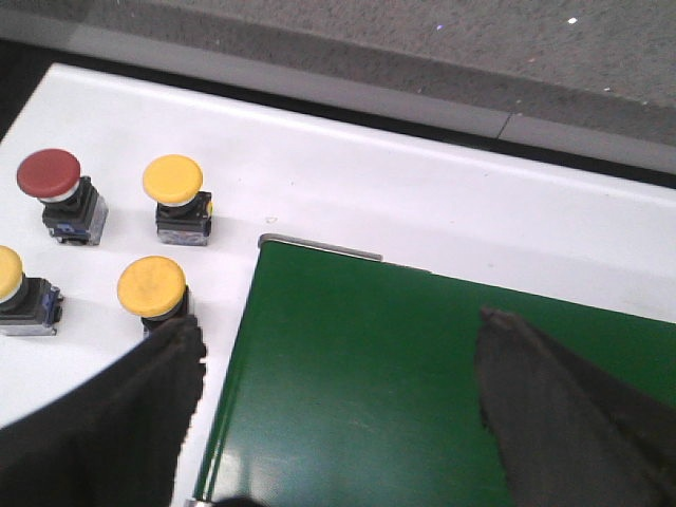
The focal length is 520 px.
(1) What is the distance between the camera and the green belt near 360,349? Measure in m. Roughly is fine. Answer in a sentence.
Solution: From the lens, the green belt near 360,349 is about 0.31 metres away.
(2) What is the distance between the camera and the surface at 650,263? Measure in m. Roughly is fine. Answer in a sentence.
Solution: From the lens, the surface at 650,263 is about 0.44 metres away.
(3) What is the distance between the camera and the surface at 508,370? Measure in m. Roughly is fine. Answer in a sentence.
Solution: From the lens, the surface at 508,370 is about 0.10 metres away.
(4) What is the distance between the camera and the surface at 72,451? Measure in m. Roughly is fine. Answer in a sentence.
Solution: From the lens, the surface at 72,451 is about 0.07 metres away.
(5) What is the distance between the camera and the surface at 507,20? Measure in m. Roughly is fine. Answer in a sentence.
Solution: From the lens, the surface at 507,20 is about 0.43 metres away.
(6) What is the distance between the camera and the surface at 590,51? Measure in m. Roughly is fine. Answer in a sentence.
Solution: From the lens, the surface at 590,51 is about 0.42 metres away.
